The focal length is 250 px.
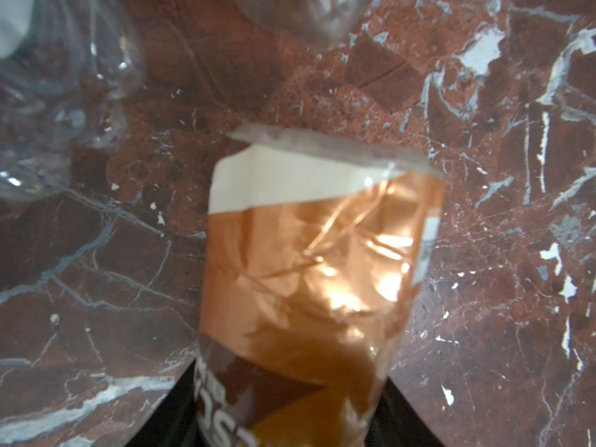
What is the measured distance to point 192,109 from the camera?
9.5 centimetres

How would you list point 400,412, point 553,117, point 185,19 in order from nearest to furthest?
1. point 400,412
2. point 185,19
3. point 553,117

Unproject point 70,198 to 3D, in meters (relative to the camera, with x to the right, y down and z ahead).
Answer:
(-0.089, -0.009, 0.092)

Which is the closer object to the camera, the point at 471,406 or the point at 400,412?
the point at 400,412

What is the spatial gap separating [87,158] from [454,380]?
0.199 metres

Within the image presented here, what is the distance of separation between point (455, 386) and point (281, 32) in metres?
0.182

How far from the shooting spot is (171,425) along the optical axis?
0.198 feet

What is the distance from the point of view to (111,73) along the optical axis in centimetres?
8.9

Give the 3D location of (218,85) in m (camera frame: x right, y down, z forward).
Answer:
(-0.031, -0.050, 0.096)

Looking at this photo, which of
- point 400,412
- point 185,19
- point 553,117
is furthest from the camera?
point 553,117

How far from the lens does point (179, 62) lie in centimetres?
9.2

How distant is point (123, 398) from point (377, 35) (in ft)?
0.600

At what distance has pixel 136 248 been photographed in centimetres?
10.0

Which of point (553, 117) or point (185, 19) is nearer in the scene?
point (185, 19)

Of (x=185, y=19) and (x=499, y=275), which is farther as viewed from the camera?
(x=499, y=275)

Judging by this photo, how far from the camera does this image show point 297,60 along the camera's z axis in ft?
0.327

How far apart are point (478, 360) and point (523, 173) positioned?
0.092 meters

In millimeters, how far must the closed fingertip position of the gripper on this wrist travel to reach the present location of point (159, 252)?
66

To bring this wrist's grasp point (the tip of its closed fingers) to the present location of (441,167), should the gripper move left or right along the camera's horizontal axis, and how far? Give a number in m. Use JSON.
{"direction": "right", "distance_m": 0.071}

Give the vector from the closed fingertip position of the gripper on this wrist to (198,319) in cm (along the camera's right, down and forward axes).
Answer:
(-3.8, -1.1, 1.5)

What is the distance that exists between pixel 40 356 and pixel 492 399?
22.5 centimetres

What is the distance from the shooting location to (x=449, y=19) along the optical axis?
108 mm

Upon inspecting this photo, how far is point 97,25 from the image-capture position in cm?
8.5

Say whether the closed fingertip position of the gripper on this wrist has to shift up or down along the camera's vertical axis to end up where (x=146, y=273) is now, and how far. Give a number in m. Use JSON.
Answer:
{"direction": "up", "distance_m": 0.031}

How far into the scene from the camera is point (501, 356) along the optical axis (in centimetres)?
14.1

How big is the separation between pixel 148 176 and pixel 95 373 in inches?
3.32

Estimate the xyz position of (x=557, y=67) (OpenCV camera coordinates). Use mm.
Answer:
(117, -66, 120)
